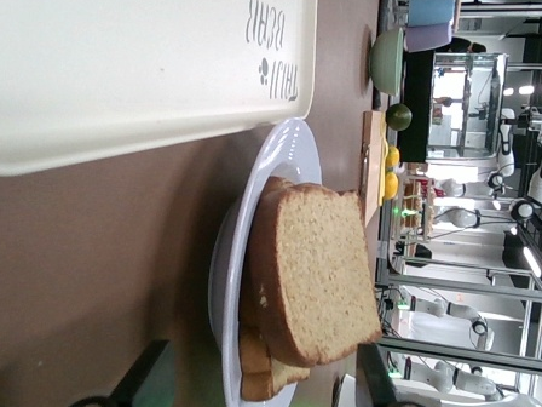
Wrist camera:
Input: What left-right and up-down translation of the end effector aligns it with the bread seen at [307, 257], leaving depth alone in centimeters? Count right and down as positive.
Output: 1.8, -1.9
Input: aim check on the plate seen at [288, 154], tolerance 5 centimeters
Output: no
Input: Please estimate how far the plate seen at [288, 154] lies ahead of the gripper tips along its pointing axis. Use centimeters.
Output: 16.9
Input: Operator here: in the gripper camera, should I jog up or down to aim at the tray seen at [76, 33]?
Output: up
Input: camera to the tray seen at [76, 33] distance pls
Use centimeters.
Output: 15.7
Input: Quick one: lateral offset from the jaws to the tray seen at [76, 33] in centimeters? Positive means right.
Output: -6.3
